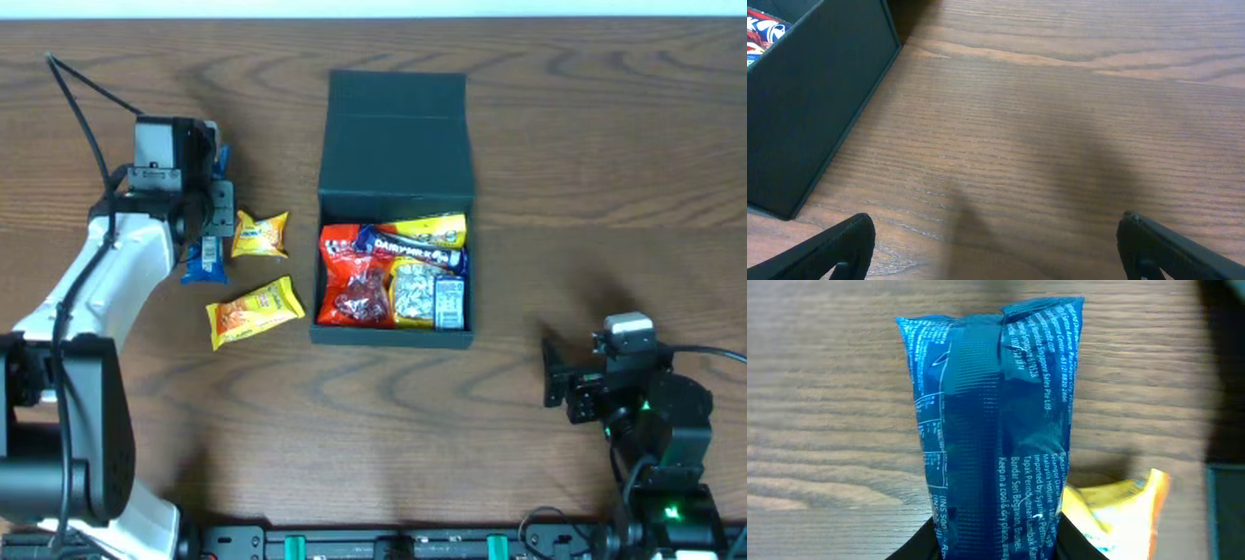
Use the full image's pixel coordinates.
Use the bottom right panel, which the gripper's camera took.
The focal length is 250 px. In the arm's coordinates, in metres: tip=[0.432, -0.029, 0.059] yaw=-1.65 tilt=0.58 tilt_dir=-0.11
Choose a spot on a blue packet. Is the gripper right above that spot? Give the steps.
Blue packet: at (996, 435)
Spot straight below the gripper: (996, 509)
Error right in the image ~ -0.001 m
Error up in the image ~ 0.026 m
Image right, in the arm's axes = (cos(yaw), sin(yaw)) = (cos(-1.65), sin(-1.65)) = (-0.079, -0.997)
Image up, in the arm's axes = (-sin(yaw), cos(yaw)) = (0.997, -0.079)
Move = error right * image right + error up * image up = -0.001 * (-0.079, -0.997) + 0.026 * (0.997, -0.079) = (0.026, -0.001) m
New position = tip + move = (0.432, -0.029) + (0.026, -0.001) = (0.458, -0.030) m
Distance to move = sqrt(0.026**2 + (-0.001)**2) = 0.026 m
Lined up (within 0.02 m)? 0.026 >= 0.02, so no
